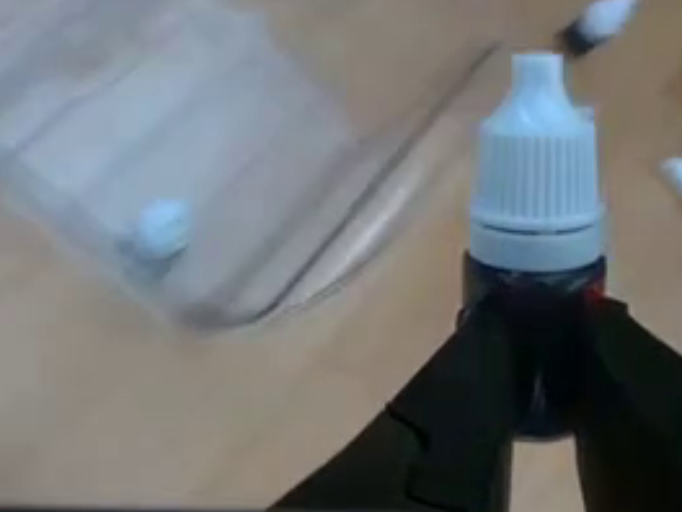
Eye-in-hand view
Before I pick it up, is the white cap at (536, 205) wider than 27 millimeters? (yes/no)
No.
length the white cap at (536, 205) please
28 millimeters or so.
